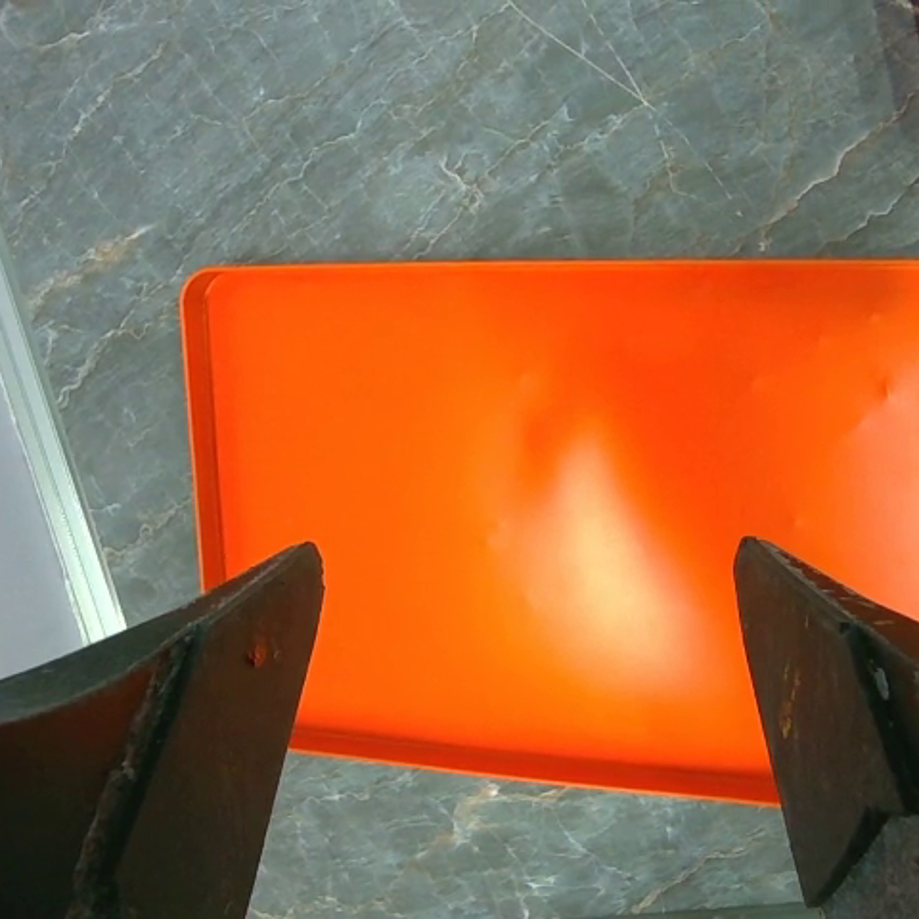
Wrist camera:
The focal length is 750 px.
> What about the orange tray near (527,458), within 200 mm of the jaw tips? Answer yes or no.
Yes
